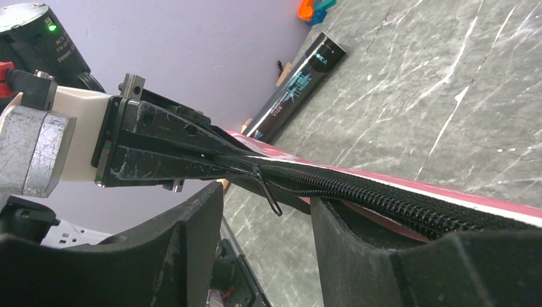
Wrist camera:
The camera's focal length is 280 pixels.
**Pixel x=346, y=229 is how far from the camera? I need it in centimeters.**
I'd estimate 8.1 cm.

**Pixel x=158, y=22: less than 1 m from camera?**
Yep

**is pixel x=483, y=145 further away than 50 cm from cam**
Nope

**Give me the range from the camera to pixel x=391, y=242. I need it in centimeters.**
The camera is 6.8 cm from pixel x=391, y=242.

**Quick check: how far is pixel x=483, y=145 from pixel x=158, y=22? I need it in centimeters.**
My estimate is 69.0 cm.

